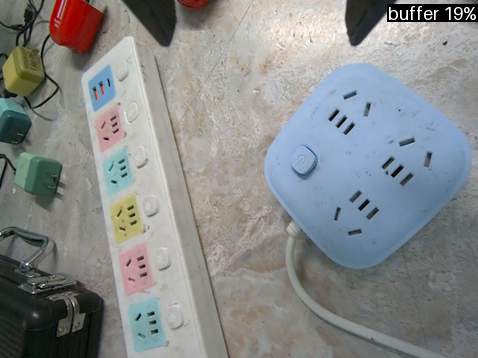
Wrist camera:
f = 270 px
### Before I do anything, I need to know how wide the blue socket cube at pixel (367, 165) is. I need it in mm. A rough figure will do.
About 98mm, judging by the image.

